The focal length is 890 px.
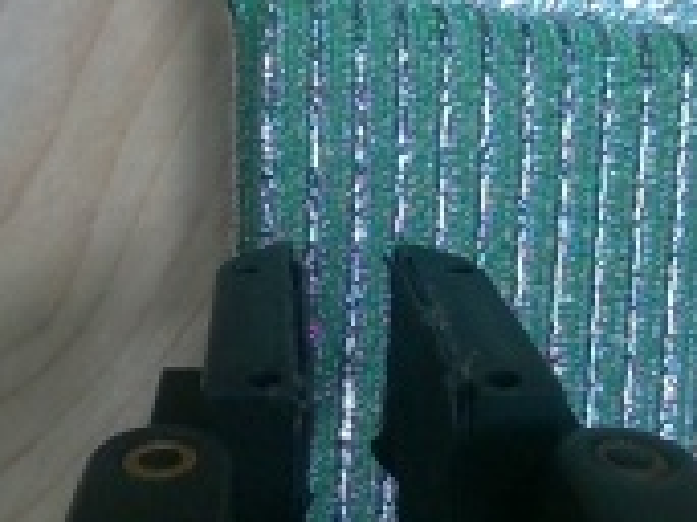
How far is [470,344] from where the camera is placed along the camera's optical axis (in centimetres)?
8.6

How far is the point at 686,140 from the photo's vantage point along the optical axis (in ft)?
0.436

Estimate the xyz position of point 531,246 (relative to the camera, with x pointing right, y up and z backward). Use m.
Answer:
(0.026, 0.002, -0.129)

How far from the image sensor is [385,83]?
121mm

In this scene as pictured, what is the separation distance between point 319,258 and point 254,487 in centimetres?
4.9

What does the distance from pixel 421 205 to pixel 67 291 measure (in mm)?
53

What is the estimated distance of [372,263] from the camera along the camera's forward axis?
0.122 metres

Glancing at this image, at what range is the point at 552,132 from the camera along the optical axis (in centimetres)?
12.8

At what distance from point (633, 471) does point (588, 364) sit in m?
0.061

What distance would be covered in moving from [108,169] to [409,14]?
4.8cm

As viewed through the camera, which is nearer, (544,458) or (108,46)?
(544,458)

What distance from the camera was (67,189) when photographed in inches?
5.01

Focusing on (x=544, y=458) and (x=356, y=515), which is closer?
(x=544, y=458)

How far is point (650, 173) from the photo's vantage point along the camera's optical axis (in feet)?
0.433

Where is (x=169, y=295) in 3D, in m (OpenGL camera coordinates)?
(-0.027, -0.005, -0.132)

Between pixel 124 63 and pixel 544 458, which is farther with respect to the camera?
pixel 124 63

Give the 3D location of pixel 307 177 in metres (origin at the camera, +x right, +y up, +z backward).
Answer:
(-0.006, 0.011, -0.119)

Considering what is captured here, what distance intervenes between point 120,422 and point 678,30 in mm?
99

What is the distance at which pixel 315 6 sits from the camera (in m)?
0.118

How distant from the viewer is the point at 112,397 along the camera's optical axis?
130mm

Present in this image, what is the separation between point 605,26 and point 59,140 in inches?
3.13
